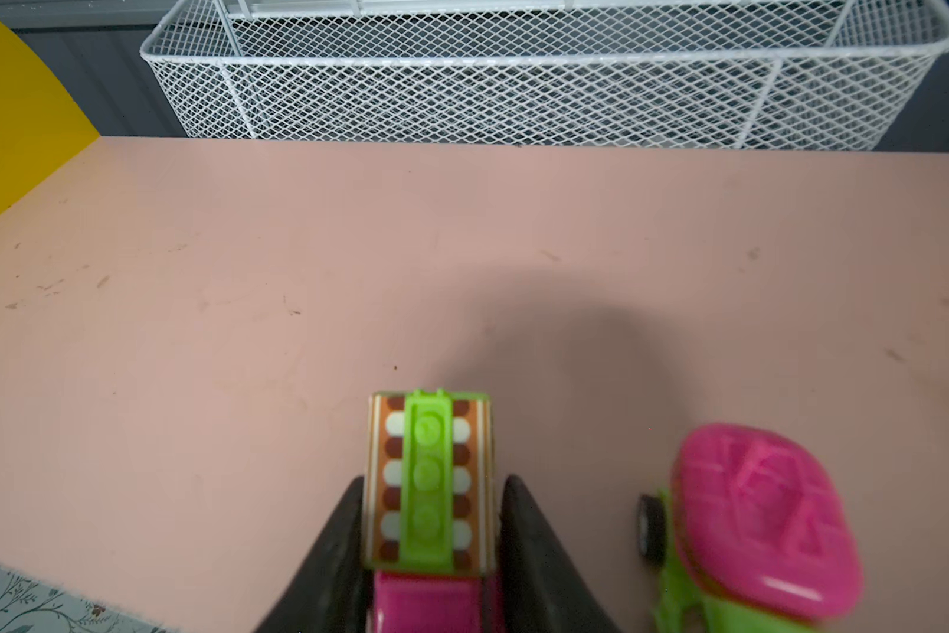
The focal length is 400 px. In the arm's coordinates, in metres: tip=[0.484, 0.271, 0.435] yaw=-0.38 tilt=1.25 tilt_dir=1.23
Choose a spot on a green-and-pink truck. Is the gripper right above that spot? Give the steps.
Green-and-pink truck: at (426, 457)
Spot straight below the gripper: (433, 496)
Gap right in the picture ≈ 0.002 m
Gap up in the picture ≈ -0.001 m
Picture right, in the arm's axes = (cos(yaw), sin(yaw)) = (cos(-0.38), sin(-0.38)) = (0.929, -0.371)
Picture up, in the arm's axes = (-sin(yaw), cos(yaw)) = (0.371, 0.929)
Move = gap right * picture right + gap up * picture up = 0.002 * (0.929, -0.371) + (-0.001) * (0.371, 0.929) = (0.001, -0.002) m
Target = tip + move = (0.484, 0.271) + (0.001, -0.002) = (0.485, 0.269) m
Length of the move = sqrt(0.001^2 + (-0.002)^2) = 0.002 m
Lined up (within 0.02 m)? 0.002 < 0.02, so yes
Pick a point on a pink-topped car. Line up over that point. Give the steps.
Pink-topped car: at (763, 519)
Spot straight below the gripper: (433, 496)
Gap right in the picture ≈ 0.061 m
Gap up in the picture ≈ -0.011 m
Picture right, in the arm's axes = (cos(yaw), sin(yaw)) = (cos(-0.38), sin(-0.38)) = (0.929, -0.371)
Picture up, in the arm's axes = (-sin(yaw), cos(yaw)) = (0.371, 0.929)
Move = gap right * picture right + gap up * picture up = 0.061 * (0.929, -0.371) + (-0.011) * (0.371, 0.929) = (0.053, -0.033) m
Target = tip + move = (0.484, 0.271) + (0.053, -0.033) = (0.537, 0.238) m
Length of the move = sqrt(0.053^2 + (-0.033)^2) = 0.062 m
Lined up before the move (within 0.02 m)? 0.062 >= 0.02, so no
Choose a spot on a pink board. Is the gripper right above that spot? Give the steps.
Pink board: at (258, 291)
Spot straight below the gripper: (433, 496)
Gap right in the picture ≈ -0.074 m
Gap up in the picture ≈ 0.079 m
Picture right, in the arm's axes = (cos(yaw), sin(yaw)) = (cos(-0.38), sin(-0.38)) = (0.929, -0.371)
Picture up, in the arm's axes = (-sin(yaw), cos(yaw)) = (0.371, 0.929)
Move = gap right * picture right + gap up * picture up = -0.074 * (0.929, -0.371) + 0.079 * (0.371, 0.929) = (-0.039, 0.101) m
Target = tip + move = (0.484, 0.271) + (-0.039, 0.101) = (0.445, 0.372) m
Length of the move = sqrt((-0.039)^2 + 0.101^2) = 0.108 m
Lined up (within 0.02 m)? 0.108 >= 0.02, so no
